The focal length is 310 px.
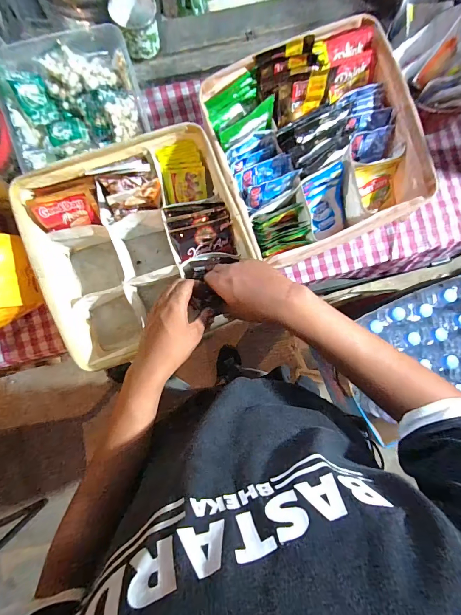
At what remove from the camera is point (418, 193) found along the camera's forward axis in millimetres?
454

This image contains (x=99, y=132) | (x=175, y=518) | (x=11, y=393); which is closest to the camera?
(x=175, y=518)

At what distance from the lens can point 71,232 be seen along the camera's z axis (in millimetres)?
464

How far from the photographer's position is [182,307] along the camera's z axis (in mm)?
392

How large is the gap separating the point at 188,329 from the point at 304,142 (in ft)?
0.985

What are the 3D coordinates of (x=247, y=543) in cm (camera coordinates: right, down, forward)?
(1.1, 15.1, 19.9)

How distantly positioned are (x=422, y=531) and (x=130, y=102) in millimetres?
618

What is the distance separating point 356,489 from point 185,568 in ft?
0.426

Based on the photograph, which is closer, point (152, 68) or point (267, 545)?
point (267, 545)

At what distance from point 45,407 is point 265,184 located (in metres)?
1.306

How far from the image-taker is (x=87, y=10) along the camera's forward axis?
0.518 meters

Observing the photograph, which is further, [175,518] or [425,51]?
[425,51]

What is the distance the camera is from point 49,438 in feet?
4.198

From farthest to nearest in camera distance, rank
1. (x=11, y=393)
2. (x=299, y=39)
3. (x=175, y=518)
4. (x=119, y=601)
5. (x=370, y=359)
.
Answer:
(x=11, y=393) → (x=299, y=39) → (x=370, y=359) → (x=175, y=518) → (x=119, y=601)

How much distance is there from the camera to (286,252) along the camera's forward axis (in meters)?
0.454

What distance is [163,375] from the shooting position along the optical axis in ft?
1.214

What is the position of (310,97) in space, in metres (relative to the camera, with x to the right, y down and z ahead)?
(0.114, -0.297, 0.438)

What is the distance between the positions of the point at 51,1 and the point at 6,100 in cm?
21.1

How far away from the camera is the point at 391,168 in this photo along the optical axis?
0.477 m

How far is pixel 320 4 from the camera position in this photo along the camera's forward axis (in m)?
0.514

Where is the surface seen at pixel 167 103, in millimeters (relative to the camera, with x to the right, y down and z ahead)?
(-109, -349, 531)

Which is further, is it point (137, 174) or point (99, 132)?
point (99, 132)

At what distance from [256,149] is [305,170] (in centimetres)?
8.4
